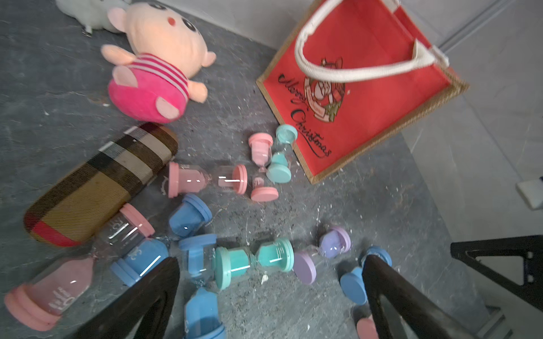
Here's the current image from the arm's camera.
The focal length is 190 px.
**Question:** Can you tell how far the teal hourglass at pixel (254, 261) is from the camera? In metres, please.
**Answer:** Approximately 0.27 metres

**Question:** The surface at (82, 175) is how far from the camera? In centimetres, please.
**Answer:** Approximately 20 centimetres

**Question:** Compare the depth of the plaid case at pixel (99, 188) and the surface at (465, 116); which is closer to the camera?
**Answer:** The plaid case at pixel (99, 188)

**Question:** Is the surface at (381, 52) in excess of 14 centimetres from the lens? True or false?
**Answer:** True

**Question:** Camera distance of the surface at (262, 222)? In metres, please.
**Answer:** Approximately 0.31 metres

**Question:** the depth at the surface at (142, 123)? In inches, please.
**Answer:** Approximately 11 inches

